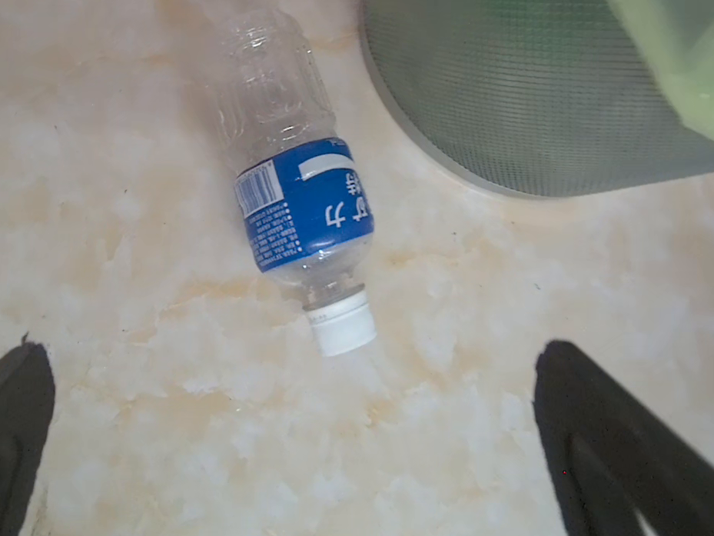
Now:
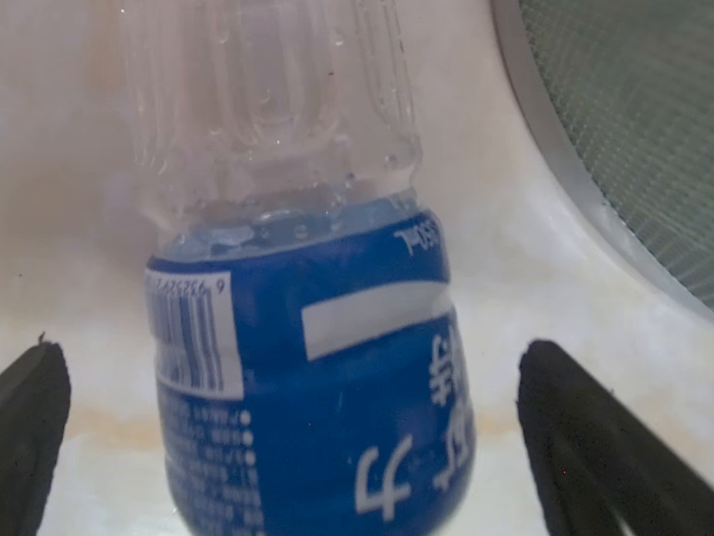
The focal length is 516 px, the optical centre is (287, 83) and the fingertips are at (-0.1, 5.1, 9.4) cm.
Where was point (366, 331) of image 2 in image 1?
[321, 169]
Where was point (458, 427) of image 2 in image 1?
[361, 205]
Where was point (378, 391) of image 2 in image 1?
[328, 186]
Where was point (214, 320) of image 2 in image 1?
[268, 177]
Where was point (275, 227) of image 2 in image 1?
[284, 144]
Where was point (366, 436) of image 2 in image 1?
[327, 201]
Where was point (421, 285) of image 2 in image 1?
[338, 156]
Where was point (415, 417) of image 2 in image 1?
[343, 195]
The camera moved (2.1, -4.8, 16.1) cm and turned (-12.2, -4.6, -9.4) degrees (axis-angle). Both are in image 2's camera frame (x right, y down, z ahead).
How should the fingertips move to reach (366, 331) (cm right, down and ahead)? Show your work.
Match in image 1: (321, 169)
Lens distortion: small
Corrected for the turn = (321, 169) rotated by (12.2, 4.6, 9.4) degrees = (357, 67)
Parallax in y = 67 - 331 = -264 px
Pixels from centre = 67 - 83 = -16 px
Depth = (focal length * move down - pixels from centre * move ahead) / parallax = (516 * (-4.8) - (-16) * 16.1) / (-264) = (-2476.8 - (-257.6)) / (-264) = -2219.2 / (-264) = 8.4 cm
Right of the camera ≈ 1.3 cm
Down from the camera ≈ 3.8 cm
From the fingertips = (right, down, depth) - fingertips = (1.3, 3.8, 8.4) - (-0.1, 5.1, 9.4) = (1.4, -1.3, -1.0) cm
Between the fingers? maybe
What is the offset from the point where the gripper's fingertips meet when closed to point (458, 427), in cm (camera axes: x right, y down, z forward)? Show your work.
Match in image 1: (361, 205)
Lens distortion: small
Corrected for the turn = (361, 205) rotated by (12.2, 4.6, 9.4) degrees = (389, 108)
Parallax in y = 108 - 427 = -319 px
Pixels from centre = 108 - 83 = 25 px
Depth = (focal length * move down - pixels from centre * move ahead) / parallax = (516 * (-4.8) - 25 * 16.1) / (-319) = (-2476.8 - 402.5) / (-319) = -2879.3 / (-319) = 9.0 cm
Right of the camera ≈ 3.0 cm
Down from the camera ≈ 5.7 cm
From the fingertips = (right, down, depth) - fingertips = (3.0, 5.7, 9.0) - (-0.1, 5.1, 9.4) = (3.1, 0.6, -0.4) cm
Between the fingers? maybe
